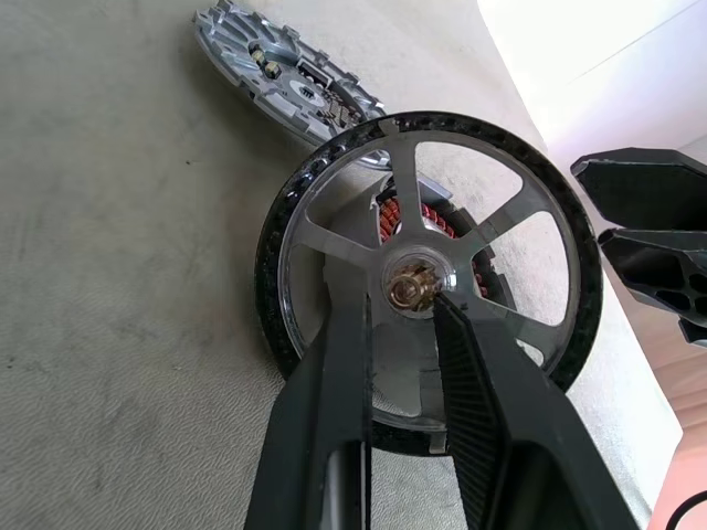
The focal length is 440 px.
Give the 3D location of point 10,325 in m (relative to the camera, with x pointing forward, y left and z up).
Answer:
(0.082, 0.067, -0.010)

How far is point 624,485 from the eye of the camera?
28.9 centimetres

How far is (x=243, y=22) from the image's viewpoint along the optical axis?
0.156 m

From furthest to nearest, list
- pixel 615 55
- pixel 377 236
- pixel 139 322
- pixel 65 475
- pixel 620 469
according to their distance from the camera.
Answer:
pixel 615 55
pixel 620 469
pixel 377 236
pixel 139 322
pixel 65 475

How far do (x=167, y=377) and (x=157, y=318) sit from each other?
14mm

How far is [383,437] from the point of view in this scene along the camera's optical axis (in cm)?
11.8

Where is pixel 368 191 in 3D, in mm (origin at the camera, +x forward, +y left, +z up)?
(152, -4, 28)

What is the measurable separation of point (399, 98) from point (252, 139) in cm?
15.1

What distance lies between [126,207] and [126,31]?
65 millimetres

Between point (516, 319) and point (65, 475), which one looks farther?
point (516, 319)

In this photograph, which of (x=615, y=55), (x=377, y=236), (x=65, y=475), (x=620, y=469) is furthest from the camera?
(x=615, y=55)

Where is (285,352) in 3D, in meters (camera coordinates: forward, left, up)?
(0.121, 0.020, -0.023)

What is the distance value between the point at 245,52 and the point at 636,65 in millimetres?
1154

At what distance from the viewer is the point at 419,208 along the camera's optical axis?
121mm

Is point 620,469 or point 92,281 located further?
point 620,469

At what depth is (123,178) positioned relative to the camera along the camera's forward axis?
11.2 centimetres

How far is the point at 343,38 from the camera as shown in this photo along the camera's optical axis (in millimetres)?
253

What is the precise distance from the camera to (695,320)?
11.9cm

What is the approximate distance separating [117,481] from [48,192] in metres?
0.065

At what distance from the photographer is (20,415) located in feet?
0.253

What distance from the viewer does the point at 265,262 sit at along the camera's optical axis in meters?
0.120

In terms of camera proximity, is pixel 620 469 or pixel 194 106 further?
pixel 620 469
